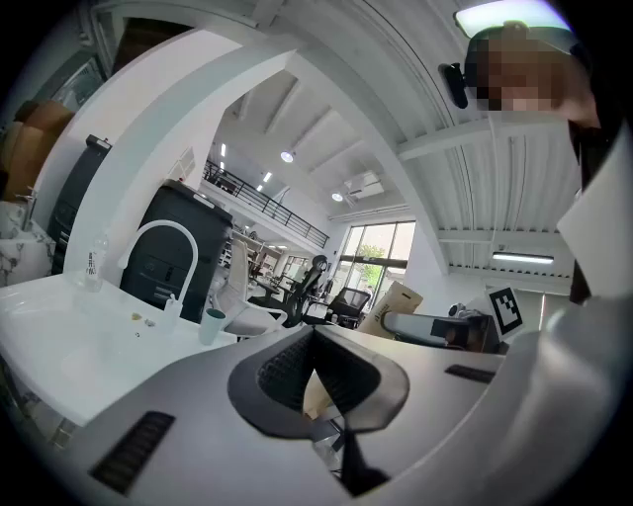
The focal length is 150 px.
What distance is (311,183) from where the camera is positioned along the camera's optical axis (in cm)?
637.6

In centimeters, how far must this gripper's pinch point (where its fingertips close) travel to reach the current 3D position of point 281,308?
158.3

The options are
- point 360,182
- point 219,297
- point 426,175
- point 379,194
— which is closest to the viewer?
point 219,297

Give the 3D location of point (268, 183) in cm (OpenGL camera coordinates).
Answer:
(-201.0, 300.9, -590.6)

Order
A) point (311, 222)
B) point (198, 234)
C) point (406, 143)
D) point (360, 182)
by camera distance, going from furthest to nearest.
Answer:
point (311, 222), point (360, 182), point (406, 143), point (198, 234)

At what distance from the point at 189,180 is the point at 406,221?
6.50 m

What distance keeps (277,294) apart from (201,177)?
3.58 m

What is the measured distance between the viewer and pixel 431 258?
150.78 inches

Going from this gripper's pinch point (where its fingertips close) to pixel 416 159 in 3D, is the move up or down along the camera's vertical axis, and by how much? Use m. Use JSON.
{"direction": "up", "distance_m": 1.230}

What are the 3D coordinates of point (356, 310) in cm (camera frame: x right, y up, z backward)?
(48.1, -67.6, -165.2)

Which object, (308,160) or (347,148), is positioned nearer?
(347,148)

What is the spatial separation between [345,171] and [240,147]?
13.853 feet

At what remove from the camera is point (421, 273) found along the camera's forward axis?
3889mm

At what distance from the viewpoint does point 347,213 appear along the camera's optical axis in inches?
257.87

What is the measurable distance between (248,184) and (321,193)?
10.673ft

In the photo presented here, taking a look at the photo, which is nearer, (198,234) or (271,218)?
(198,234)

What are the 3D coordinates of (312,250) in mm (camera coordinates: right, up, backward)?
(-162, 130, -7025)

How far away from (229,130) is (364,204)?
6213mm

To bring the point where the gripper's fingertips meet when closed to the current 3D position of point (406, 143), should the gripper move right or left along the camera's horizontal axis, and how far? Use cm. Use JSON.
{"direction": "right", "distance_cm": 99.0}

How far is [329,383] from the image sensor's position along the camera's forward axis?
8.3cm

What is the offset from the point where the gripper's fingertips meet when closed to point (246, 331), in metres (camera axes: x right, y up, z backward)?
(-0.436, -0.437, -0.713)

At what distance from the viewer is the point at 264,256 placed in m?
5.98

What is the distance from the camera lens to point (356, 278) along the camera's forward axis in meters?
5.89

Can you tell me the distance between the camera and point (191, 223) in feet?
2.29

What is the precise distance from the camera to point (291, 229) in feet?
20.75

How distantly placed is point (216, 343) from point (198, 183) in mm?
3950

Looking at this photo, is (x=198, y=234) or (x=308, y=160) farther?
(x=308, y=160)
